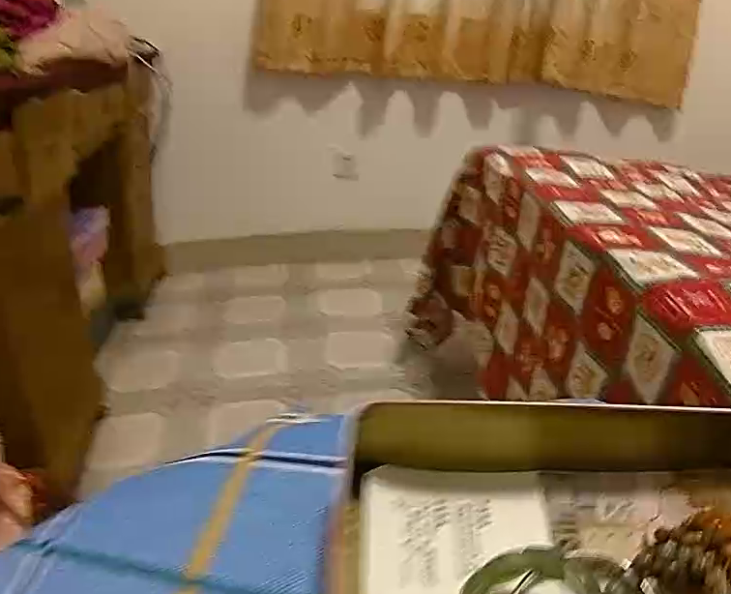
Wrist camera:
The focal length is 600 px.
How far back from the lens is the tin at (572, 422)? Reply in plain English. Answer: From the lens, the tin at (572, 422) is about 0.25 m away.
How far away from the viewer does the spot at pixel (669, 19) sit? Reply in plain English. Answer: The depth of the spot at pixel (669, 19) is 1.80 m.
What's the 3D distance the spot at pixel (669, 19) to the tin at (572, 422)? Reply in plain English. Answer: Measured in 3D, the distance from the spot at pixel (669, 19) to the tin at (572, 422) is 2.12 m.
Estimate depth: the spot at pixel (726, 76). Reply in plain English. Answer: The spot at pixel (726, 76) is at a depth of 1.92 m.
Work out how far the spot at pixel (439, 407) is from the camera's viewpoint. Reply in plain English. Answer: The distance between the lens and the spot at pixel (439, 407) is 0.25 m.
Range to the spot at pixel (463, 178)? Reply in plain English. Answer: Relative to the camera, the spot at pixel (463, 178) sits at a depth of 1.27 m.
Estimate the distance between the camera and the spot at pixel (344, 90). Reply in plain English. Answer: Relative to the camera, the spot at pixel (344, 90) sits at a depth of 1.93 m.
need distance the spot at pixel (344, 90) to the spot at pixel (451, 66)
Reply in plain English. Answer: From the spot at pixel (344, 90) to the spot at pixel (451, 66) it is 0.35 m.
